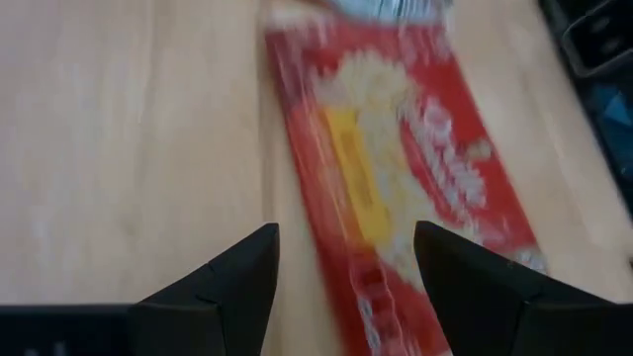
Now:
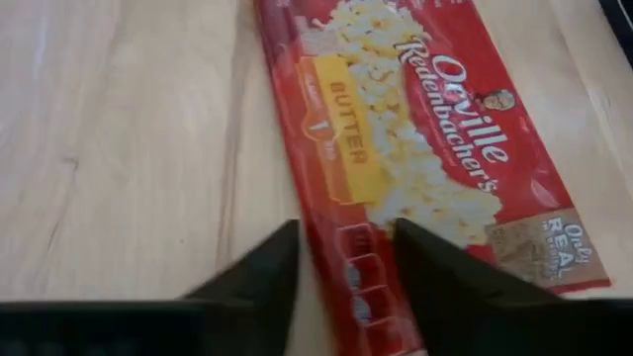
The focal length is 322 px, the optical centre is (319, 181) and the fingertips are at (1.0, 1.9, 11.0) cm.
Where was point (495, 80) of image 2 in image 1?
[474, 132]
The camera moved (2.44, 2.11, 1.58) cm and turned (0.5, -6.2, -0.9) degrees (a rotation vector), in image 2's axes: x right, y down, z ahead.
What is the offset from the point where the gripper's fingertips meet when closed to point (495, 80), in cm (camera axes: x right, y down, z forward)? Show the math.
In image 1: (474, 132)
Lens distortion: small
Without the rotation = (474, 132) rotated by (-0.5, 6.2, 0.9) degrees = (520, 135)
Disparity in y = 135 - 80 = 55 px
Pixels from centre = 135 - 181 = -46 px
Depth = (focal length · move down - pixels from centre · move ahead) / disparity = (322 · 2.11 - (-46) · 1.58) / 55 = (679.42 - (-72.68)) / 55 = 752.1 / 55 = 13.7 cm
Right of the camera = (x - centre x) · depth / focal length = (495 - 319) · 13.7 / 322 = 7.5 cm
Down from the camera = (y - centre y) · depth / focal length = (80 - 181) · 13.7 / 322 = -4.3 cm
From the fingertips = (right, down, depth) - fingertips = (7.5, -4.3, 13.7) - (1.0, 1.9, 11.0) = (6.5, -6.2, 2.7) cm
If I closed now, would that point be between the fingertips? no
